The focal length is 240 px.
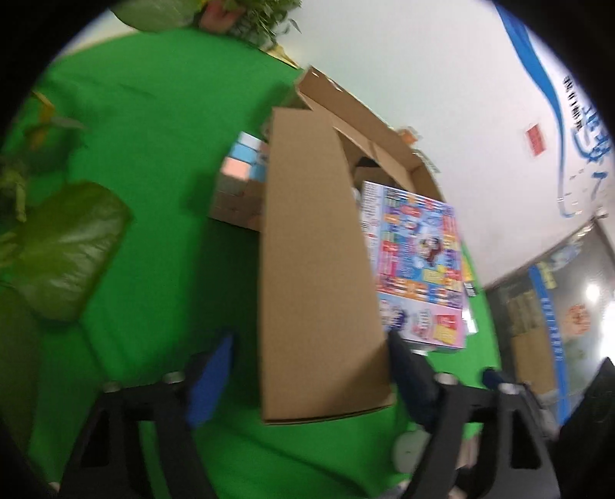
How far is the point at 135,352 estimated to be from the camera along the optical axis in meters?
0.10

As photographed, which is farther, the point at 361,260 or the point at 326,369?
the point at 361,260

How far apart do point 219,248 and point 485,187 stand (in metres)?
1.58

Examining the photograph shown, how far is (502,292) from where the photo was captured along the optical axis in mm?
1902

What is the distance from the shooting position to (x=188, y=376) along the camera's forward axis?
0.228 ft

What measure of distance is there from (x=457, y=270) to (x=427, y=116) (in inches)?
40.02

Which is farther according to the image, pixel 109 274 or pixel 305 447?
pixel 305 447

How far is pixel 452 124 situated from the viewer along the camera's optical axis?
0.85m

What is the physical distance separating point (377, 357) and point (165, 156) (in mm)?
212

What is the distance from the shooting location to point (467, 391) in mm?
69

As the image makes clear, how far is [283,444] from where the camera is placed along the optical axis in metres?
0.12

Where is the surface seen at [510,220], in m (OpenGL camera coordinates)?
(1.543, 0.336, -1.303)

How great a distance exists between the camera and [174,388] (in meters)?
0.06

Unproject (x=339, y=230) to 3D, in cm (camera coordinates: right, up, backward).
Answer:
(1.8, 2.0, -13.6)

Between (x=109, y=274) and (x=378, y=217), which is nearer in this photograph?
(x=109, y=274)

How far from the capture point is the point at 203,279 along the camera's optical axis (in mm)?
147

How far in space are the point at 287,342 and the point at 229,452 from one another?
87mm

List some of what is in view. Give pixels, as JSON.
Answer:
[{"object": "olive-green bag", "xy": [65, 250]}]
